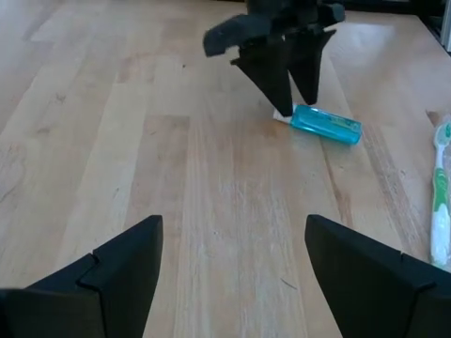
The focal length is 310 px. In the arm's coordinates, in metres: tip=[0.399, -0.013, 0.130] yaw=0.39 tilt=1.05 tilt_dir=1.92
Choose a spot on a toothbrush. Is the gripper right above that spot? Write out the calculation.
Toothbrush: pixel (443, 136)
Going straight down, the gripper lands at: (207, 321)
Error right in the picture ~ 0.254 m
Error up in the picture ~ 0.180 m
Picture right, in the arm's axes = (cos(yaw), sin(yaw)) = (cos(0.39), sin(0.39)) = (0.925, 0.380)
Picture up, in the arm's axes = (-sin(yaw), cos(yaw)) = (-0.380, 0.925)
Move = error right * picture right + error up * picture up = 0.254 * (0.925, 0.380) + 0.180 * (-0.380, 0.925) = (0.167, 0.263) m
New position = tip + move = (0.399, -0.013) + (0.167, 0.263) = (0.566, 0.250) m
Length of the move = sqrt(0.167**2 + 0.263**2) = 0.312 m
Lined up (within 0.02 m)? 0.312 >= 0.02, so no
